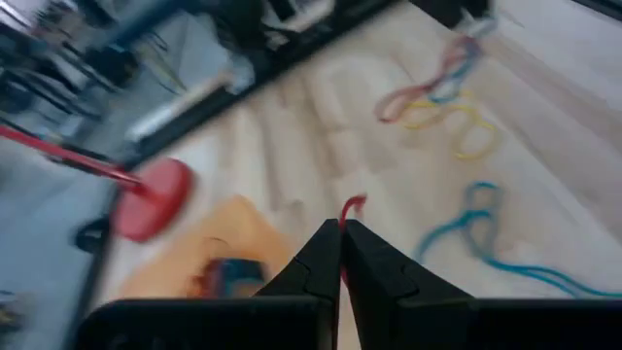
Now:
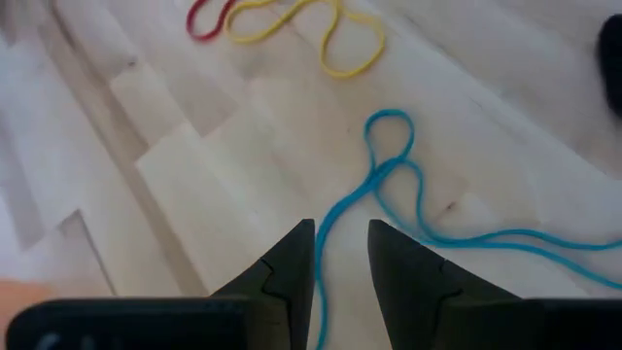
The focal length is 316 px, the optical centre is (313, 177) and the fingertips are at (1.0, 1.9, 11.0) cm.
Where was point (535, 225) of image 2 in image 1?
[564, 270]
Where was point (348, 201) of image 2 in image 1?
[445, 228]
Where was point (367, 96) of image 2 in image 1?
[475, 172]
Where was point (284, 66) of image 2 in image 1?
[429, 145]
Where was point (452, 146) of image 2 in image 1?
[522, 212]
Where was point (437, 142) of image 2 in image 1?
[513, 208]
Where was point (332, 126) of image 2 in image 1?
[448, 185]
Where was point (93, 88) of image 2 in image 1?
[318, 138]
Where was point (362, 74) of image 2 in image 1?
[476, 159]
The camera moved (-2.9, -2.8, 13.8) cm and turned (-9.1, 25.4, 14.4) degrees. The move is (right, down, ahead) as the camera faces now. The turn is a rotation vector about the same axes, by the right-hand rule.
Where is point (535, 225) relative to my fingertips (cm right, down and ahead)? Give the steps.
Match in image 1: (564, 270)
Lens distortion: small
Corrected for the turn = (564, 270) rotated by (9.1, -25.4, -14.4) degrees = (390, 169)
Shift in x = 390 - 535 = -145 px
Pixels from centre = 390 - 313 = 77 px
Depth = (focal length · move right - pixels from centre · move ahead) / shift = (316 · (-2.9) - 77 · 13.8) / (-145) = (-916.4 - 1062.6) / (-145) = -1979 / (-145) = 13.6 cm
Right of the camera ≈ 9.7 cm
Down from the camera ≈ 2.1 cm
Offset = (right, down, depth) - fingertips = (9.7, 2.1, 13.6) - (1.0, 1.9, 11.0) = (8.7, 0.2, 2.6) cm
Between the fingers? no
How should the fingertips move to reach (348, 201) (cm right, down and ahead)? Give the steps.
Match in image 1: (445, 228)
Lens distortion: small
Corrected for the turn = (445, 228) rotated by (9.1, -25.4, -14.4) degrees = (300, 161)
Shift in x = 300 - 348 = -48 px
Pixels from centre = 300 - 313 = -13 px
Depth = (focal length · move right - pixels from centre · move ahead) / shift = (316 · (-2.9) - (-13) · 13.8) / (-48) = (-916.4 - (-179.4)) / (-48) = -737 / (-48) = 15.4 cm
Right of the camera = (x - centre x) · depth / focal length = (348 - 313) · 15.4 / 316 = 1.7 cm
Down from the camera = (y - centre y) · depth / focal length = (201 - 177) · 15.4 / 316 = 1.2 cm
Offset = (right, down, depth) - fingertips = (1.7, 1.2, 15.4) - (1.0, 1.9, 11.0) = (0.7, -0.7, 4.4) cm
Between the fingers? no
